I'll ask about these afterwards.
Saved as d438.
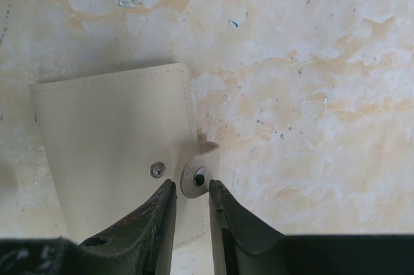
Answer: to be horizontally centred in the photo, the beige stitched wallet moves right.
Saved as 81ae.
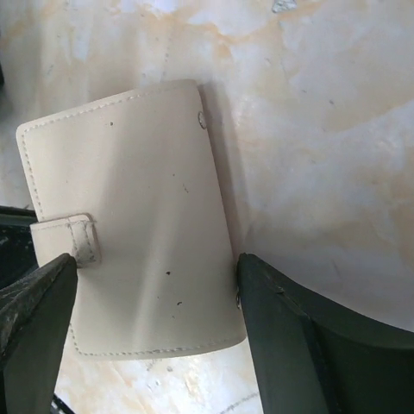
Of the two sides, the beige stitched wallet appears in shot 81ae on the left.
